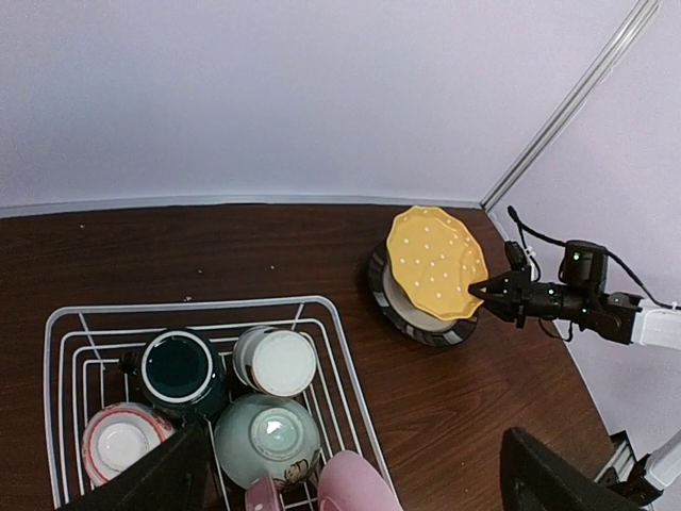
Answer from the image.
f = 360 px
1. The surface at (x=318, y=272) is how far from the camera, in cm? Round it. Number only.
57
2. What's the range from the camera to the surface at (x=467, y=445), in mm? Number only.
476
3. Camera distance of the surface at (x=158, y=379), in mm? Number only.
282
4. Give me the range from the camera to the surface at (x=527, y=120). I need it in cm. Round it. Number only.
71
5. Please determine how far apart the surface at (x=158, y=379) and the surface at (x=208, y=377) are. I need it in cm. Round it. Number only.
5
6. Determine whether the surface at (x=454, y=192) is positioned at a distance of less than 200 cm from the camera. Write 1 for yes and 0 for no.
1
